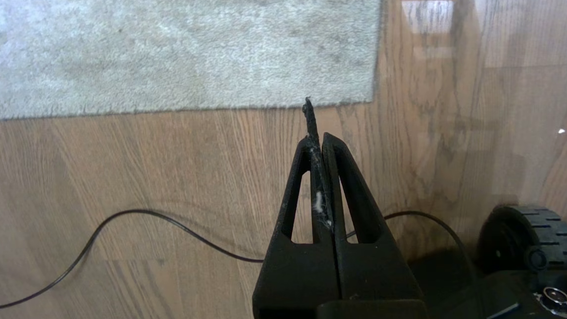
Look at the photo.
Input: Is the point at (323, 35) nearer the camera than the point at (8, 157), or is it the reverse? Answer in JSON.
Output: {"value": "point at (323, 35)"}
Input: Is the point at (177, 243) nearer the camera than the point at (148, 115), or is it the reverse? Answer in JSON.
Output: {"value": "point at (148, 115)"}
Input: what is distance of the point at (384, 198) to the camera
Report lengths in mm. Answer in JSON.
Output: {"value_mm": 521}
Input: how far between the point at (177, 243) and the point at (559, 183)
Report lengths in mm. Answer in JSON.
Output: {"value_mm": 642}
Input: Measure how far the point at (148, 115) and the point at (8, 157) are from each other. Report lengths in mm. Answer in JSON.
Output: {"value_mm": 254}
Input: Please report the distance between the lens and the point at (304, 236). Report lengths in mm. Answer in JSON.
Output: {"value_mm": 551}
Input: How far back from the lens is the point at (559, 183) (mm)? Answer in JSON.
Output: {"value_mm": 491}
